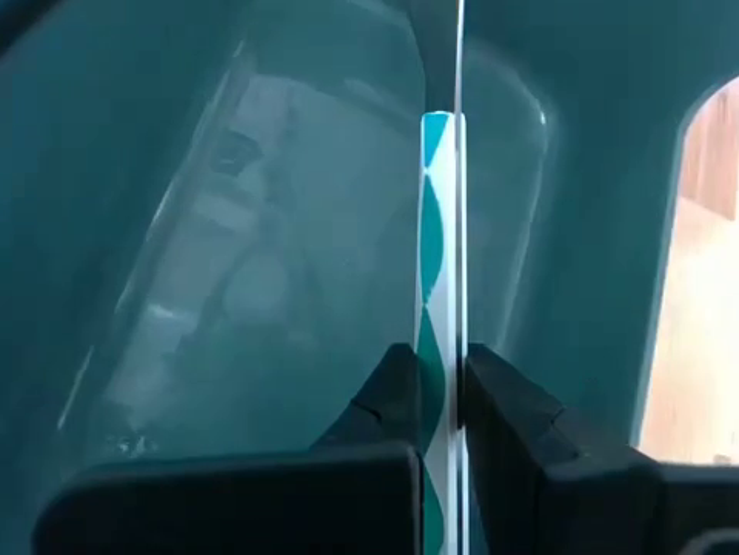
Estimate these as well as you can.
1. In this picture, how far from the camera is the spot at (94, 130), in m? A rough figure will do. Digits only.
0.14
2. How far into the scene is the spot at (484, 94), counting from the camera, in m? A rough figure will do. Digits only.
0.18
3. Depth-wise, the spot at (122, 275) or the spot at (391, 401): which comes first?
spot at (391, 401)
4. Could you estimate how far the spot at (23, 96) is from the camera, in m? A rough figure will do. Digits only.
0.13
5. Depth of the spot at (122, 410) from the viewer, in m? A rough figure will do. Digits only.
0.13
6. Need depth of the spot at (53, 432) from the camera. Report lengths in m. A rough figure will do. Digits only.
0.12
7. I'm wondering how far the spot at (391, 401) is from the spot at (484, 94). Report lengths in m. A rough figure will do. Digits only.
0.14
